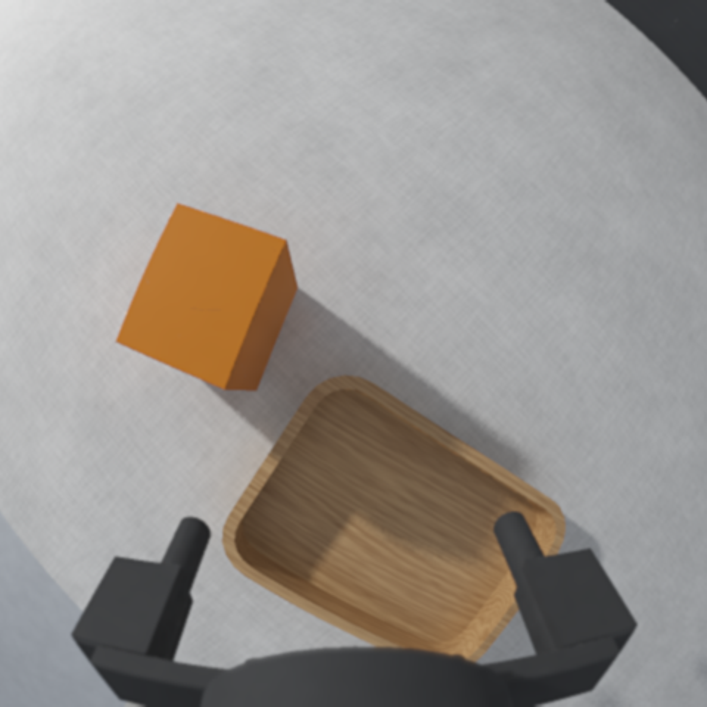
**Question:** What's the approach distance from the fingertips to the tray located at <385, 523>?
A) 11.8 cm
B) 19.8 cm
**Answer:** A) 11.8 cm

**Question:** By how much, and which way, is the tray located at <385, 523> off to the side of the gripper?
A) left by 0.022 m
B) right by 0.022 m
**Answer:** B) right by 0.022 m

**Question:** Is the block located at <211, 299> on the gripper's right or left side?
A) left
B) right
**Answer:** A) left

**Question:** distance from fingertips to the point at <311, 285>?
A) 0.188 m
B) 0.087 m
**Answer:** A) 0.188 m

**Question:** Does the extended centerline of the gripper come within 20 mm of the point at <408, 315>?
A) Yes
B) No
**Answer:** B) No

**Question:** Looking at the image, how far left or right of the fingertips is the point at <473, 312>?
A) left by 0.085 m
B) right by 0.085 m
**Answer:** B) right by 0.085 m

